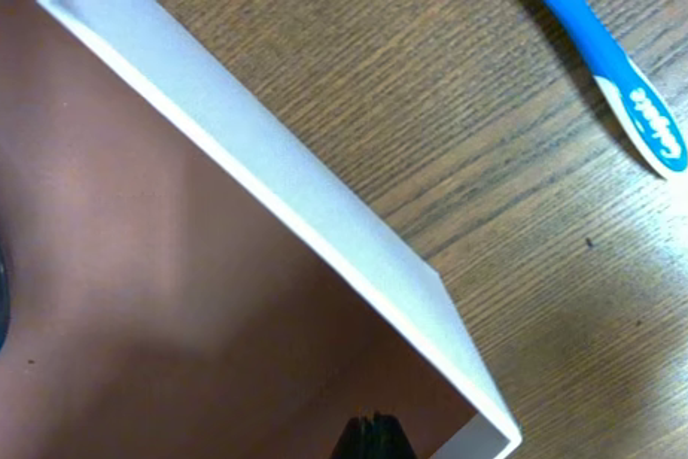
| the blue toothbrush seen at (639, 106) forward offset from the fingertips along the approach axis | 8.3 centimetres. |
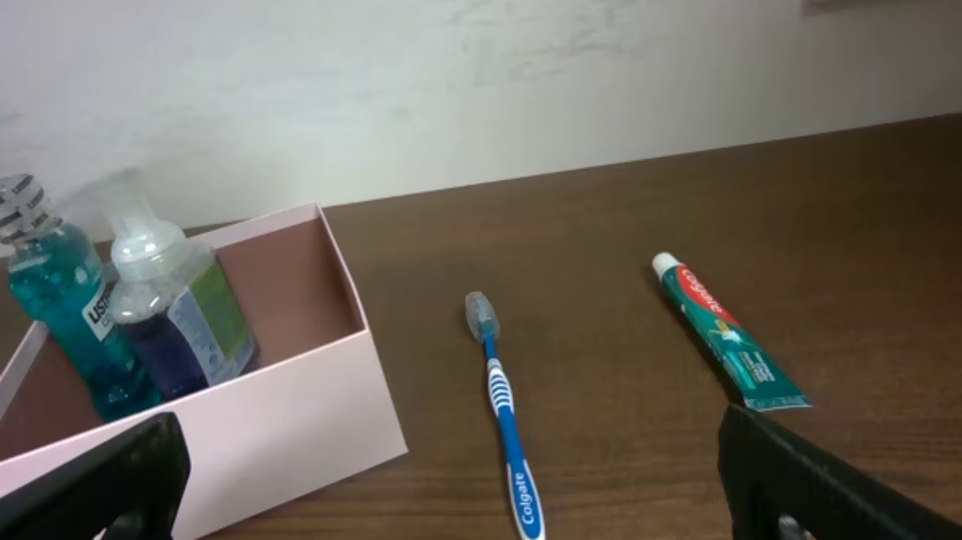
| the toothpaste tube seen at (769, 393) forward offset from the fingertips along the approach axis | 15.3 centimetres. |
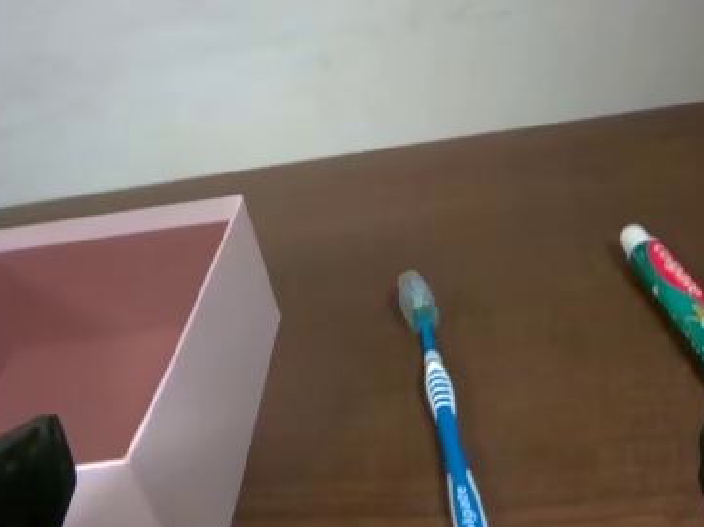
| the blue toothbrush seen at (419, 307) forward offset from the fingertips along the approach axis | 24.0 centimetres. |
